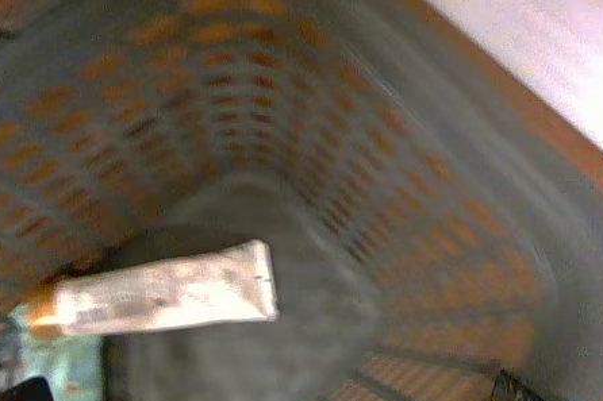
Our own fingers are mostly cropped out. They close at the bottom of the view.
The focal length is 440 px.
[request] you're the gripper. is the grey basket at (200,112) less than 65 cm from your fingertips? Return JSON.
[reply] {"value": true}
